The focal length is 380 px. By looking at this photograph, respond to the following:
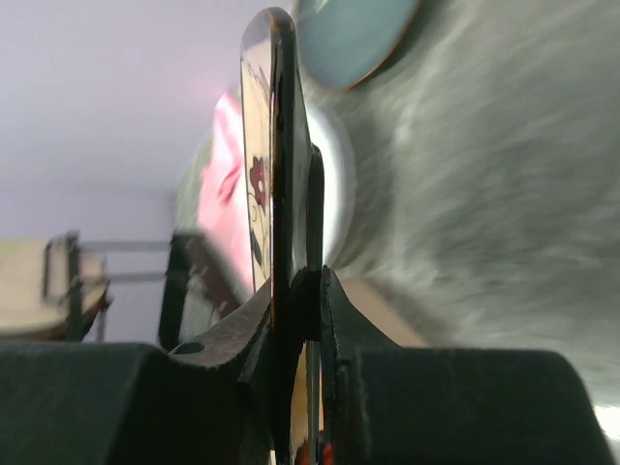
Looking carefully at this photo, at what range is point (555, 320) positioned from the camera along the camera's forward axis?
244 millimetres

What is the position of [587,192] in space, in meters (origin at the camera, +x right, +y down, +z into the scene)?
(0.160, -0.023, 0.223)

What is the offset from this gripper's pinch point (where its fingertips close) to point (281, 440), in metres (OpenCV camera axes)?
(-0.005, 0.041, -0.043)

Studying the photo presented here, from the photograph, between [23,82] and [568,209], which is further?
[23,82]

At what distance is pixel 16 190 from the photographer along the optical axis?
2.771 feet

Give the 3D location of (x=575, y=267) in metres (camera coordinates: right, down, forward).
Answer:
(0.161, 0.023, 0.235)

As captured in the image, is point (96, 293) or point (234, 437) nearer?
point (234, 437)

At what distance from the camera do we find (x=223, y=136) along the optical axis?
2.125 ft

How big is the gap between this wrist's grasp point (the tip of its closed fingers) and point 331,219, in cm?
21.0

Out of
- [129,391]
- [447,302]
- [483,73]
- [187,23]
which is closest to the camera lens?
[129,391]

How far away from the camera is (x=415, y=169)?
340 mm

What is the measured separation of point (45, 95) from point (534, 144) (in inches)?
27.77

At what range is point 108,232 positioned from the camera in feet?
3.02

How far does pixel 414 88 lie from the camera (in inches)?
13.44

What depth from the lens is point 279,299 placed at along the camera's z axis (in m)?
0.10

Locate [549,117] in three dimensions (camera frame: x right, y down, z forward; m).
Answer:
(0.148, -0.072, 0.240)

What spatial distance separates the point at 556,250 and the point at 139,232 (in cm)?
93.8

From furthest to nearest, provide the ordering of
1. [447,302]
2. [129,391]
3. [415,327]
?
[415,327], [447,302], [129,391]

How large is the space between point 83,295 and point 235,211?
9.55 inches

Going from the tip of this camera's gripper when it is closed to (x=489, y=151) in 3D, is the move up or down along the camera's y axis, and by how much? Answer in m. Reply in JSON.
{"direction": "up", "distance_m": 0.077}

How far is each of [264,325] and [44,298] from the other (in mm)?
536

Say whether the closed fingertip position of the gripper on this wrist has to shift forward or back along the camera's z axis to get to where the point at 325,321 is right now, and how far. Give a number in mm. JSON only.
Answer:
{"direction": "back", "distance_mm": 56}

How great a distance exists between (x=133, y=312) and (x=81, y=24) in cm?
62.0

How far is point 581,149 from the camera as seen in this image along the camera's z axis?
0.23 meters

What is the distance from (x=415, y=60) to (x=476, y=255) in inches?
7.17

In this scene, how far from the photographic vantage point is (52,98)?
61.9 centimetres

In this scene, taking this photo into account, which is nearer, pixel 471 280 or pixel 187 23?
pixel 471 280
